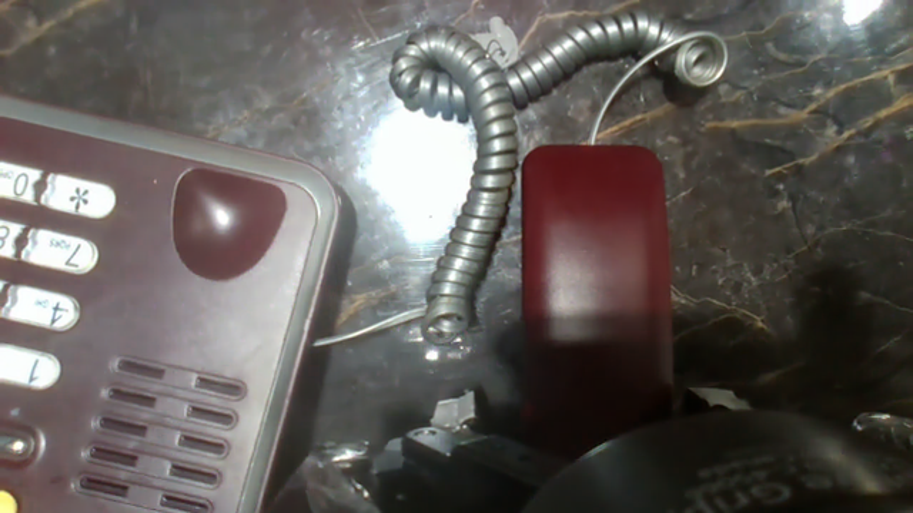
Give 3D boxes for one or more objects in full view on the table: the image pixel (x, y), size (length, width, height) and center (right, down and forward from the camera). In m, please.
- gray coiled telephone cord: [447, 73], [0.162, 0.084, 0.030], [0.008, -0.040, 0.224] m

